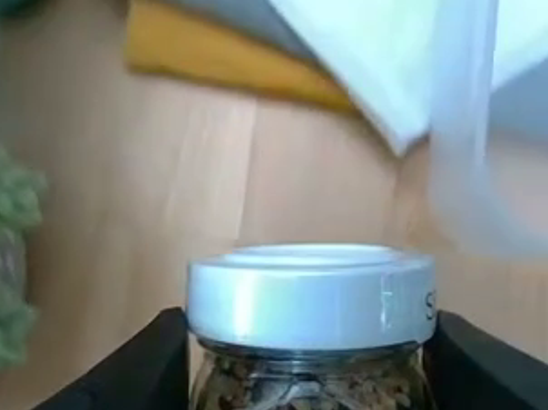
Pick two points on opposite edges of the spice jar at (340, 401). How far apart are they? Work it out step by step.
Physical span ≈ 3.5 cm
Opposite edges: (191, 401), (430, 401)
Apparent span = 430 − 191 = 239 px
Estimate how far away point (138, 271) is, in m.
0.191
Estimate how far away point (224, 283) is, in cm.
8.3
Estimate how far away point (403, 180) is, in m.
0.185
